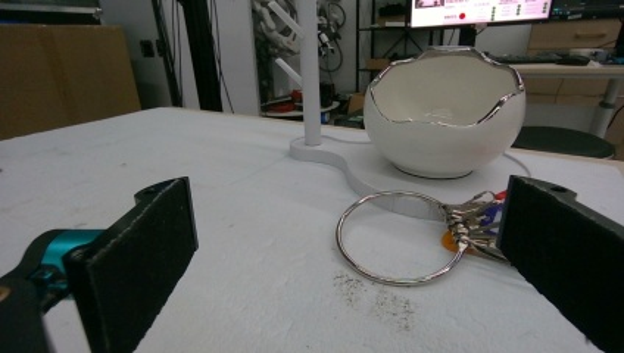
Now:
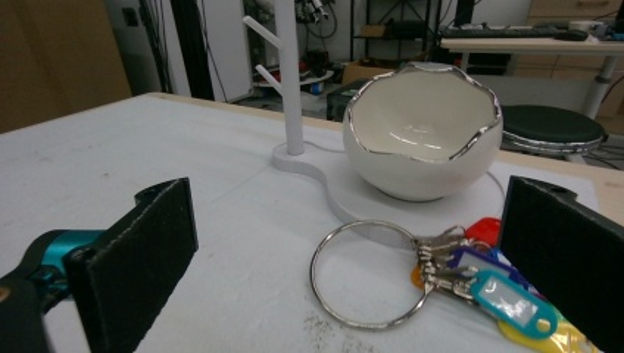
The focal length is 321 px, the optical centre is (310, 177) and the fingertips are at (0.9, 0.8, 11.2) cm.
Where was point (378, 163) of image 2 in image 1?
[403, 134]
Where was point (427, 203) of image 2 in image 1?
[451, 180]
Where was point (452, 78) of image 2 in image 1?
[471, 59]
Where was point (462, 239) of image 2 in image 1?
[493, 201]
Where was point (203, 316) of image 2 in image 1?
[227, 275]
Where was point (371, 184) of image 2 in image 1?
[394, 164]
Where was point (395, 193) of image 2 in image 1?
[418, 170]
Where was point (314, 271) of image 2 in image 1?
[340, 236]
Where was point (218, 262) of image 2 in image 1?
[239, 231]
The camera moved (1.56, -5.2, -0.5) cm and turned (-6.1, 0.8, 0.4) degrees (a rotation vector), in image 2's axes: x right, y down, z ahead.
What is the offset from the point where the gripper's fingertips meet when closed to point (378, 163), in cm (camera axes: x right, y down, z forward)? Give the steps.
Match in image 1: (403, 134)
Lens distortion: small
With the camera's turn undone = (403, 134) rotated by (6.1, -0.8, -0.4) degrees = (400, 98)
Disparity in y = 98 - 163 = -65 px
Pixels from centre = 98 - 177 = -79 px
Depth = (focal length × move down - pixels from centre × move ahead) / disparity = (321 × (-5.2) - (-79) × (-0.5)) / (-65) = (-1669.2 - 39.5) / (-65) = -1708.7 / (-65) = 26.3 cm
Right of the camera = (x - centre x) × depth / focal length = (378 - 310) × 26.3 / 321 = 5.6 cm
Down from the camera = (y - centre y) × depth / focal length = (163 - 177) × 26.3 / 321 = -1.1 cm
Offset = (right, down, depth) - fingertips = (5.6, -1.1, 26.3) - (0.9, 0.8, 11.2) = (4.7, -1.9, 15.1) cm
Would closing now pinch that exact spot? no
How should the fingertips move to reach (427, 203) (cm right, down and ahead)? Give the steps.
Match in image 1: (451, 180)
Lens distortion: small
With the camera's turn undone = (451, 180) rotated by (6.1, -0.8, -0.4) degrees = (446, 145)
Disparity in y = 145 - 203 = -58 px
Pixels from centre = 145 - 177 = -32 px
Depth = (focal length × move down - pixels from centre × move ahead) / disparity = (321 × (-5.2) - (-32) × (-0.5)) / (-58) = (-1669.2 - 16) / (-58) = -1685.2 / (-58) = 29.1 cm
Right of the camera = (x - centre x) × depth / focal length = (427 - 310) × 29.1 / 321 = 10.6 cm
Down from the camera = (y - centre y) × depth / focal length = (203 - 177) × 29.1 / 321 = 2.4 cm
Offset = (right, down, depth) - fingertips = (10.6, 2.4, 29.1) - (0.9, 0.8, 11.2) = (9.7, 1.6, 17.9) cm
Would closing now pinch that exact spot? no
